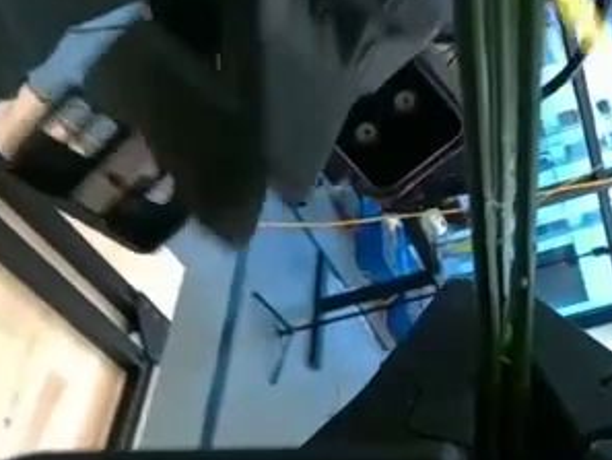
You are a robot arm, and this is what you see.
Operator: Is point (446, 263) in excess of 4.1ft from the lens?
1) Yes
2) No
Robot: 1
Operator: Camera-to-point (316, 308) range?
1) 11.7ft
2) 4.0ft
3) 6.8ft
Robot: 1
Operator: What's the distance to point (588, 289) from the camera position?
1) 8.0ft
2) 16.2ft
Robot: 2
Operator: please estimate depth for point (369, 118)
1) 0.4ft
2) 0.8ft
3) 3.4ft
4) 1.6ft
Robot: 2
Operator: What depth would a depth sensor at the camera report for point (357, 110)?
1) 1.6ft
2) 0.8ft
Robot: 2
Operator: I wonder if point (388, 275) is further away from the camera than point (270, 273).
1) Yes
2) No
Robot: 1
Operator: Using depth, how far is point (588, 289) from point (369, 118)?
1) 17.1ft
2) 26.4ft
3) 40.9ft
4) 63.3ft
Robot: 1
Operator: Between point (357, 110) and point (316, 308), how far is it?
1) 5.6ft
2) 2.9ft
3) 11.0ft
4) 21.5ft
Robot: 3
